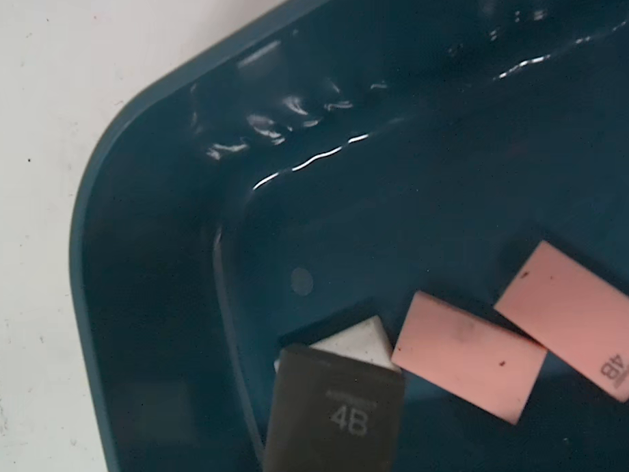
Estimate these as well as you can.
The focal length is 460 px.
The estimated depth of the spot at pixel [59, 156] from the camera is 9.7 in.
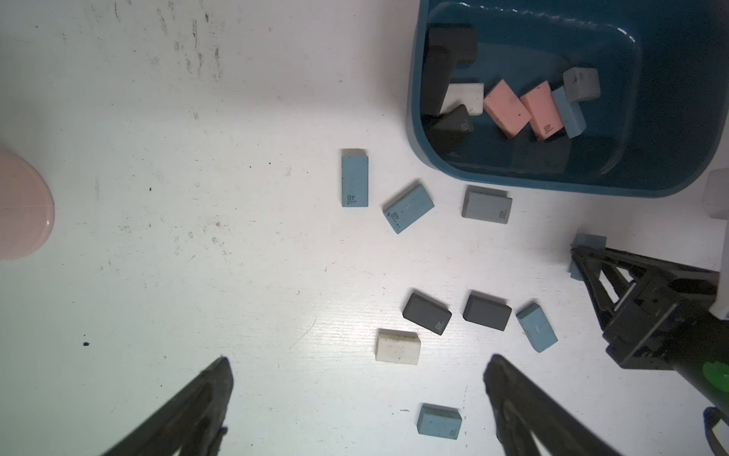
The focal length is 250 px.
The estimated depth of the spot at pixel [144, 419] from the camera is 10.3 in.
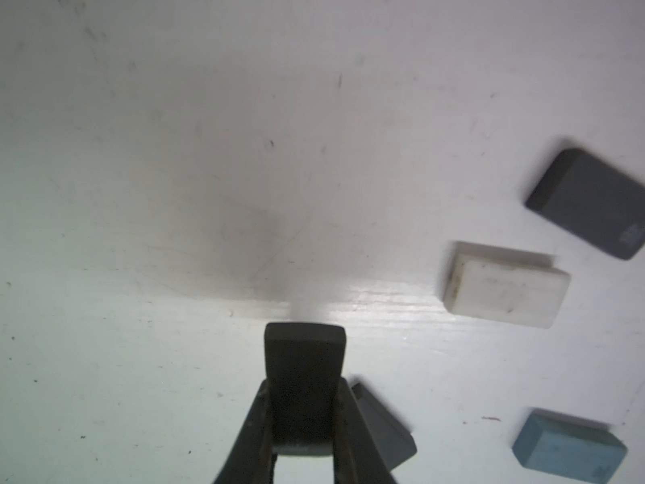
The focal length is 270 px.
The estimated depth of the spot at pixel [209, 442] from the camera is 6.0 in.
